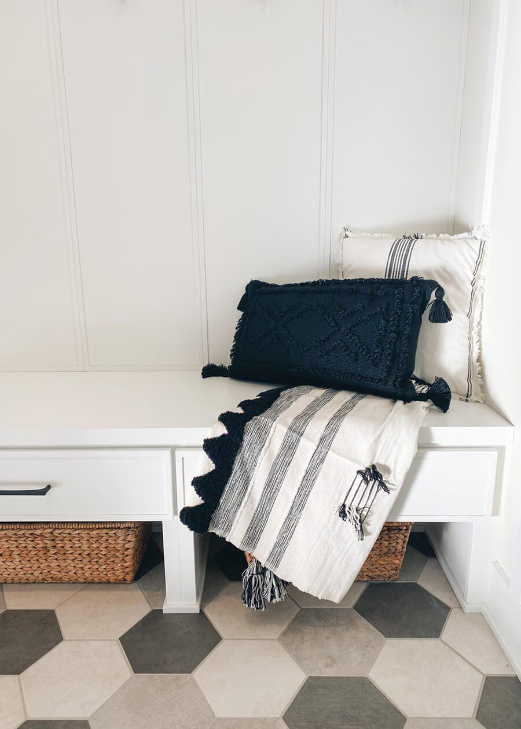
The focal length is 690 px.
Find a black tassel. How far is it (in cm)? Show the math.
Position in the image: (253, 586)
Edges: (253, 609), (254, 559)
Size in the image = sqrt((254 - 253)^2 + (609 - 559)^2) = 50 px
Actual size ≈ 11.6 cm
Depth = focal length * actual size / size in the image = 690 * 11.6 / 50 = 160.1 cm
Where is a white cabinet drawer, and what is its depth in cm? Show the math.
Position in the image: (419, 490)
Edges: (178, 477), (493, 485)
Size in the image = sqrt((493 - 178)^2 + (485 - 477)^2) = 315 px
Actual size ≈ 72.6 cm
Depth = focal length * actual size / size in the image = 690 * 72.6 / 315 = 159.0 cm
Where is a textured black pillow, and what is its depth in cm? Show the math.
Position in the image: (336, 336)
Edges: (235, 334), (448, 318)
Size in the image = sqrt((448 - 235)^2 + (334 - 318)^2) = 214 px
Actual size ≈ 52.3 cm
Depth = focal length * actual size / size in the image = 690 * 52.3 / 214 = 168.6 cm
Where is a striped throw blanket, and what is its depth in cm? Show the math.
Position in the image: (305, 484)
Edges: (239, 547), (399, 401)
Size in the image = sqrt((399 - 239)^2 + (547 - 401)^2) = 217 px
Actual size ≈ 48.1 cm
Depth = focal length * actual size / size in the image = 690 * 48.1 / 217 = 152.9 cm
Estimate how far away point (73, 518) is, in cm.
163.1
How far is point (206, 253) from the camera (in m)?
2.00
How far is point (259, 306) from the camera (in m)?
1.85
